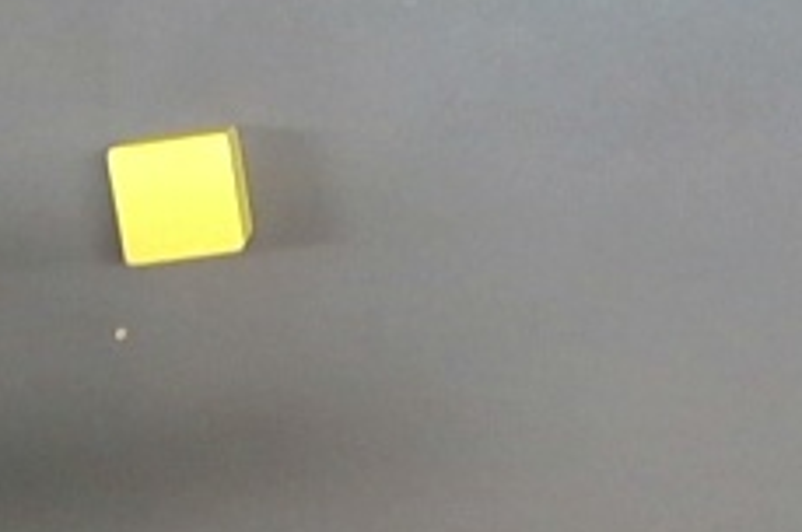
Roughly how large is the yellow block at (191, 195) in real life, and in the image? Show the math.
Real size: about 5.3 cm
Endpoints: (117, 206), (245, 188)
Size in the image = sqrt((245 - 117)^2 + (206 - 188)^2) = 129 px
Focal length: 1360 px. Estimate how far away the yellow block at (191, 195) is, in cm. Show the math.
Distance = focal length * real size / size in the image = 1360 * 5.3 / 129 = 55.9 cm
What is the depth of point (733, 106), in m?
0.601
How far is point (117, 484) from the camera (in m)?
0.626
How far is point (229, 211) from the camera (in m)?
0.552
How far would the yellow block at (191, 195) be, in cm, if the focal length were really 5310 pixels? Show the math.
Distance = focal length * real size / size in the image = 5310 * 5.3 / 129 = 218.2 cm
